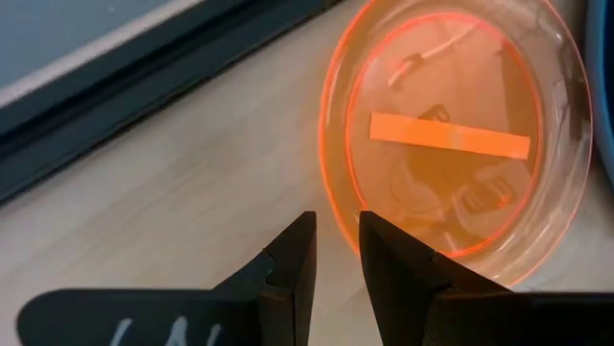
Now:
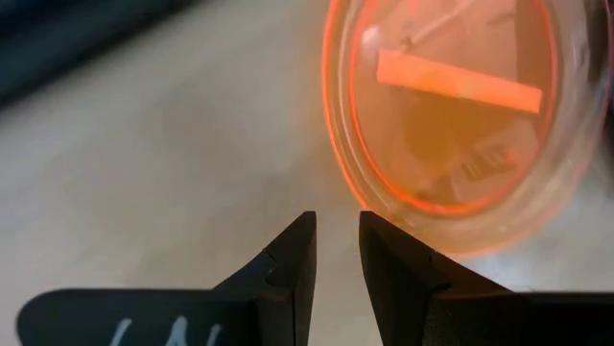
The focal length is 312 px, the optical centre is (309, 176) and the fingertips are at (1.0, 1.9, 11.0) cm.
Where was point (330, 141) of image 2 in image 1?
[326, 191]
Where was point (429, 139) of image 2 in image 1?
[422, 187]
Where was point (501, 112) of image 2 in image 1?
[492, 159]
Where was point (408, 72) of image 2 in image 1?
[400, 130]
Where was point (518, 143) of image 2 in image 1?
[509, 189]
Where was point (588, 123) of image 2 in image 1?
[574, 173]
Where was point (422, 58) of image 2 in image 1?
[413, 117]
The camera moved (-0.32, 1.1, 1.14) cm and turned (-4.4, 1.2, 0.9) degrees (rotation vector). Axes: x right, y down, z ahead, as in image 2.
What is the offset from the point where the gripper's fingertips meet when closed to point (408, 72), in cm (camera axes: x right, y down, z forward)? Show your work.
Same point in image 1: (400, 130)
Lens distortion: small
Without the rotation = (400, 130) rotated by (4.4, -1.2, -0.9) degrees = (393, 104)
Shift in y = 104 - 72 = 32 px
Pixels from centre = 104 - 176 = -72 px
Depth = (focal length * move down - pixels from centre * move ahead) / shift = (312 * 1.1 - (-72) * 1.14) / 32 = (343.2 - (-82.08)) / 32 = 425.28 / 32 = 13.3 cm
Right of the camera = (x - centre x) * depth / focal length = (408 - 309) * 13.3 / 312 = 4.2 cm
Down from the camera = (y - centre y) * depth / focal length = (72 - 176) * 13.3 / 312 = -4.4 cm
From the fingertips = (right, down, depth) - fingertips = (4.2, -4.4, 13.3) - (1.0, 1.9, 11.0) = (3.2, -6.3, 2.3) cm
Would the fingertips close on that exact spot? no
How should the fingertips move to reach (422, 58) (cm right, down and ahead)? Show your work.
Same point in image 1: (413, 117)
Lens distortion: small
Without the rotation = (413, 117) rotated by (4.4, -1.2, -0.9) degrees = (406, 91)
Shift in y = 91 - 58 = 33 px
Pixels from centre = 91 - 176 = -85 px
Depth = (focal length * move down - pixels from centre * move ahead) / shift = (312 * 1.1 - (-85) * 1.14) / 33 = (343.2 - (-96.9)) / 33 = 440.1 / 33 = 13.3 cm
Right of the camera = (x - centre x) * depth / focal length = (422 - 309) * 13.3 / 312 = 4.8 cm
Down from the camera = (y - centre y) * depth / focal length = (58 - 176) * 13.3 / 312 = -5.0 cm
From the fingertips = (right, down, depth) - fingertips = (4.8, -5.0, 13.3) - (1.0, 1.9, 11.0) = (3.8, -6.9, 2.3) cm
Would the fingertips close on that exact spot? no
